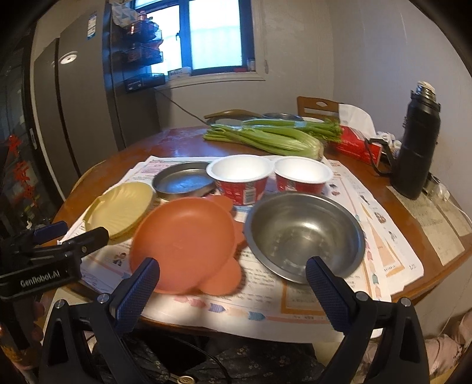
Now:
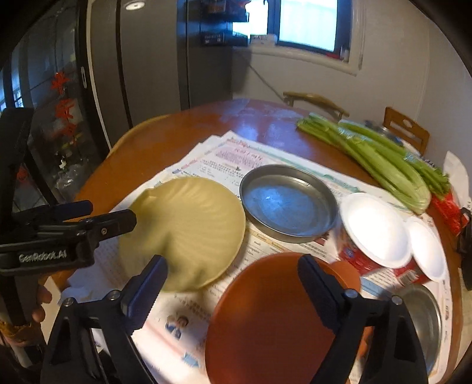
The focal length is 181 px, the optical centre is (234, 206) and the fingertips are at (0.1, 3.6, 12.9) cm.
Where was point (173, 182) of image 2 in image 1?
[114, 189]
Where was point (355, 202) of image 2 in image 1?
[223, 161]
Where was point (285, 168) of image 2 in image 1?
[186, 164]
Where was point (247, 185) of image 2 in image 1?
[159, 180]
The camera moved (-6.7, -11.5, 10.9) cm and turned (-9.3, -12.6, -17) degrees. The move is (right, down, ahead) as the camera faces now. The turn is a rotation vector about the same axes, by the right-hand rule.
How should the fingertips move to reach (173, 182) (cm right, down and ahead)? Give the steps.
Same point in image 1: (114, 189)
Lens distortion: too large to triangulate
Estimated depth ≈ 23.2 cm
Right of the camera ≈ -8.1 cm
Down from the camera ≈ -3.3 cm
From the fingertips = (right, down, depth) - fingertips = (-8.1, -3.3, 23.2) - (0.1, 3.6, 12.9) = (-8.2, -6.9, 10.3) cm
Would the fingertips close on that exact spot? no
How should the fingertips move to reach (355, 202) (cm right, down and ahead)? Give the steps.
Same point in image 1: (223, 161)
Lens distortion: too large to triangulate
Estimated depth ≈ 18.2 cm
Right of the camera ≈ 14.5 cm
Down from the camera ≈ -0.5 cm
From the fingertips = (right, down, depth) - fingertips = (14.5, -0.5, 18.2) - (0.1, 3.6, 12.9) = (14.4, -4.1, 5.3) cm
Would the fingertips close on that exact spot? no
